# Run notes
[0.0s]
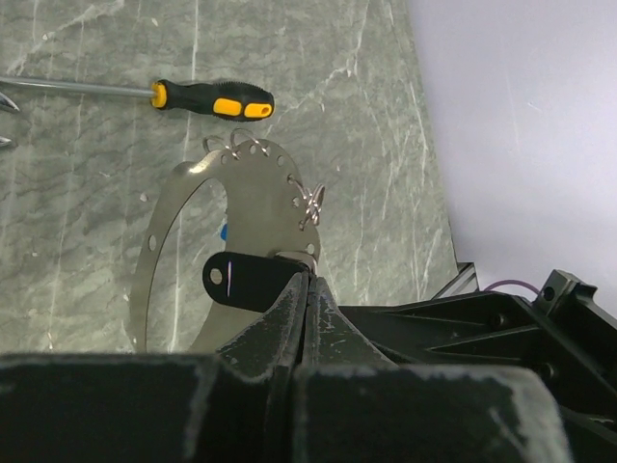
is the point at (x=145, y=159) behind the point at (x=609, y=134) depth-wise nope
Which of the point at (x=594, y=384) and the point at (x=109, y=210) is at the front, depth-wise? point at (x=594, y=384)
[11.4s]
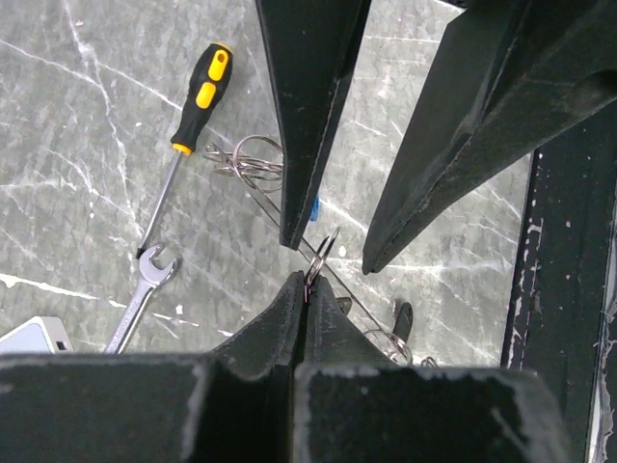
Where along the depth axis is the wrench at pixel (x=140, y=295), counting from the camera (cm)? 35.3
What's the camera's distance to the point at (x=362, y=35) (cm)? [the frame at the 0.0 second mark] 51.5
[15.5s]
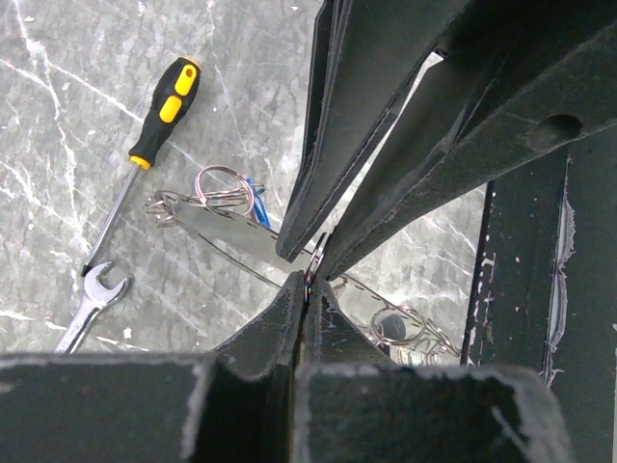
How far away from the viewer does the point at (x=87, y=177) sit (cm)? 35.9
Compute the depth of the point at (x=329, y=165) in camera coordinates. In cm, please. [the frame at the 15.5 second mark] 9.8
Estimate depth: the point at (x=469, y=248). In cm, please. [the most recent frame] 34.2
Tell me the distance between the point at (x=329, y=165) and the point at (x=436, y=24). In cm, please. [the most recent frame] 3.9
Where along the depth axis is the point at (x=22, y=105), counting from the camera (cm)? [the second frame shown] 42.1
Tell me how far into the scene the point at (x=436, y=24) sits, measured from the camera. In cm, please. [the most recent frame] 6.8
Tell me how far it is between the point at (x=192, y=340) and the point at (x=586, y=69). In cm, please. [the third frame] 31.0
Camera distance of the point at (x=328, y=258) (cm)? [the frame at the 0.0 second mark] 43.2
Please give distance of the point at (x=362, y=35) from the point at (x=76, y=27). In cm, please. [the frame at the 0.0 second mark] 34.6
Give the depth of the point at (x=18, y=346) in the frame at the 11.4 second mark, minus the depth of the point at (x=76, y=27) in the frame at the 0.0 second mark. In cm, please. 6.9
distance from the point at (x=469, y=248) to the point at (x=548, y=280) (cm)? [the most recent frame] 6.8
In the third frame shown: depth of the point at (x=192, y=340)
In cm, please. 32.2
